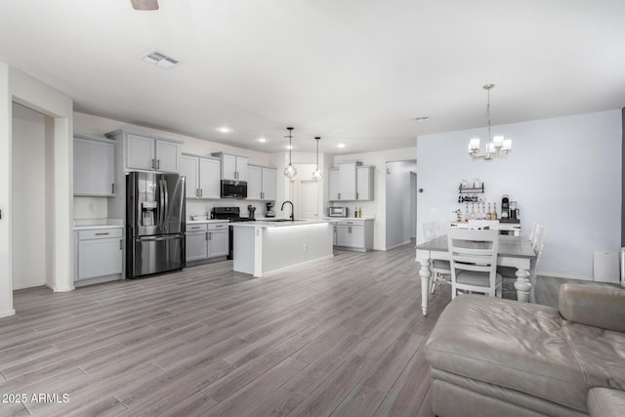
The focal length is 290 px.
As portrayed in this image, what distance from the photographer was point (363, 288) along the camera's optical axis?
4.16m

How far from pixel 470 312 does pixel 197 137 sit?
6.09 m

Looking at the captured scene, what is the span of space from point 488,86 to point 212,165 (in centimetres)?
520

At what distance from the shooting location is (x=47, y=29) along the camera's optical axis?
247 cm

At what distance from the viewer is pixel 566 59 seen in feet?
9.52

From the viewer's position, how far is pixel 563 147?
483 cm

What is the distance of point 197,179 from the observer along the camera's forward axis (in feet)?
19.9

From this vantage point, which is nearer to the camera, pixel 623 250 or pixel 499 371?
pixel 499 371

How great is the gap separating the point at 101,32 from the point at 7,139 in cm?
170

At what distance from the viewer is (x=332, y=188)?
8.32 meters

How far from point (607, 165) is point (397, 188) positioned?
4740 millimetres

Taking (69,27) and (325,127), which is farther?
(325,127)

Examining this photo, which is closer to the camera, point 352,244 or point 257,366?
point 257,366

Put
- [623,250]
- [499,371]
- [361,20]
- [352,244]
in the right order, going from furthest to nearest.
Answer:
1. [352,244]
2. [623,250]
3. [361,20]
4. [499,371]

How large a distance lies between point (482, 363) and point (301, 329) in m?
1.70

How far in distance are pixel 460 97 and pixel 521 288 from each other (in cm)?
257

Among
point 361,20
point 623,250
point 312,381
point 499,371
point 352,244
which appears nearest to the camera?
point 499,371

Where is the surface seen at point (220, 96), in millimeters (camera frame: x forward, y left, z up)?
(3977, 1254, 1526)

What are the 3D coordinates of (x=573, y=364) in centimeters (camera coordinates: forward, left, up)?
(129, -115, -69)

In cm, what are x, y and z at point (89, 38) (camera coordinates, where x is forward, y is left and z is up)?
(260, 198, 151)

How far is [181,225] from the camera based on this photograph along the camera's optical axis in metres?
5.29

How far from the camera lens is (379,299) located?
145 inches

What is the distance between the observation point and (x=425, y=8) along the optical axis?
219 cm
